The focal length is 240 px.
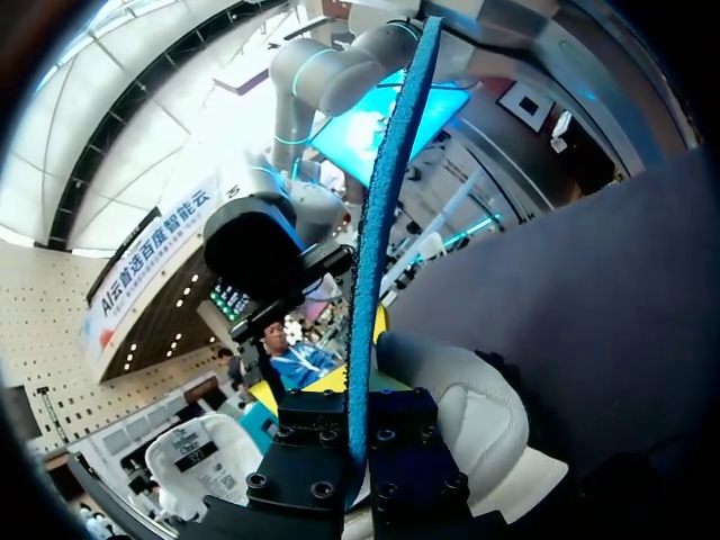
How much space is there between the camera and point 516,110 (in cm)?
102.8

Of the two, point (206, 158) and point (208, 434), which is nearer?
point (208, 434)

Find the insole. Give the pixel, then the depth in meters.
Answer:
(377,224), 0.058 meters

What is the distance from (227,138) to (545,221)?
632.5cm

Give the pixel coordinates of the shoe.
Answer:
[473,410]

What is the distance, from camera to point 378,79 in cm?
33.1

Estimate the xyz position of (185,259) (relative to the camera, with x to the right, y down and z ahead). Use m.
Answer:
(-4.593, -0.432, 5.113)

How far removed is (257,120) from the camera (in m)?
4.135

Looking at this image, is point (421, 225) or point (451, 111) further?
point (421, 225)

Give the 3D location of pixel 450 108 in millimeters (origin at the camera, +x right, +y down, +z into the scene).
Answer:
(615, -1109, 1207)

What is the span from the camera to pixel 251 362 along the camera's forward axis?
0.567 ft

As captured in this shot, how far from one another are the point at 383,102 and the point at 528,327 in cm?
166.4

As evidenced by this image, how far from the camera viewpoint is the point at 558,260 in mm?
192

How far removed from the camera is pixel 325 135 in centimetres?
143.1

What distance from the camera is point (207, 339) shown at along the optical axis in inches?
252.69

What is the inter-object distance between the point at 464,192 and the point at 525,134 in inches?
45.38

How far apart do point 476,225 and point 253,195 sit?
382.5 cm

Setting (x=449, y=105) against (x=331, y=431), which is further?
(x=449, y=105)

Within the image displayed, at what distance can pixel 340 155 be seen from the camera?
1439 mm
